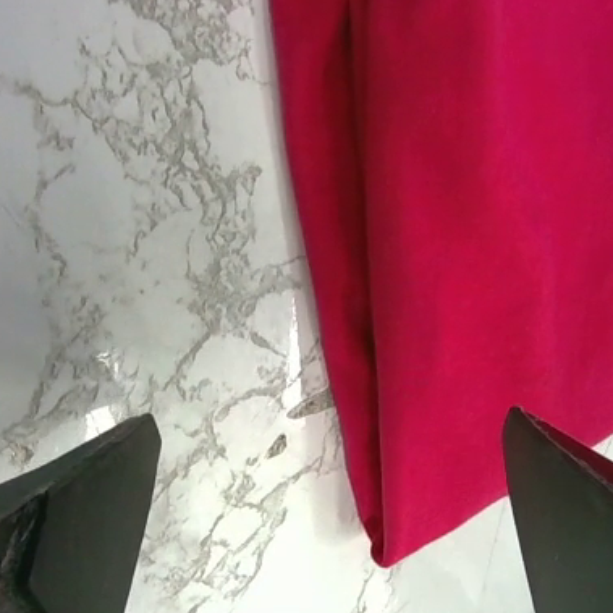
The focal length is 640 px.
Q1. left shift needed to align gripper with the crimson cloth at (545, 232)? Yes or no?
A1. No.

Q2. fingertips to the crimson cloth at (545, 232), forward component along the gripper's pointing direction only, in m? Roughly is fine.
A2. 0.07 m.

